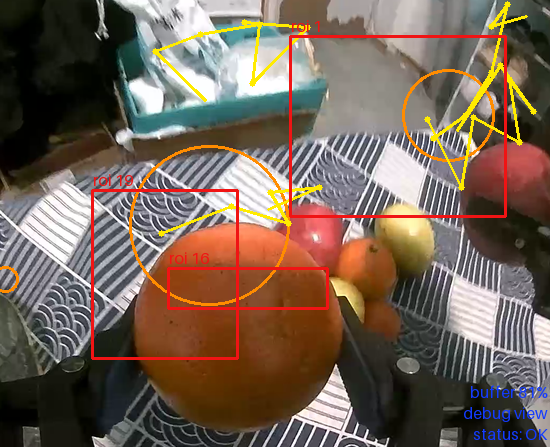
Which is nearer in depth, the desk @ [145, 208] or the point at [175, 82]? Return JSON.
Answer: {"value": "desk @ [145, 208]"}
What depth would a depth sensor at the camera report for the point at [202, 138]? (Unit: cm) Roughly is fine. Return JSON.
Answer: {"value_cm": 51}
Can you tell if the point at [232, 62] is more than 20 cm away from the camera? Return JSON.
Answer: {"value": true}
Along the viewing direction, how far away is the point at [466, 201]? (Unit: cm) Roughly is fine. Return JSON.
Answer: {"value_cm": 15}
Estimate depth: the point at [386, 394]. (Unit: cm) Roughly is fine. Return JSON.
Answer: {"value_cm": 7}
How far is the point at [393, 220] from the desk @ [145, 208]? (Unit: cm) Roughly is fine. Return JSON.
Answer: {"value_cm": 25}
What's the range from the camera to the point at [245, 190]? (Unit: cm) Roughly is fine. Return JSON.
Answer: {"value_cm": 35}
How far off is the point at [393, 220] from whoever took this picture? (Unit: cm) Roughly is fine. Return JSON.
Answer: {"value_cm": 32}
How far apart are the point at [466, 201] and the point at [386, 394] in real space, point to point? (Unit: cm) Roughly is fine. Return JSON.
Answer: {"value_cm": 12}
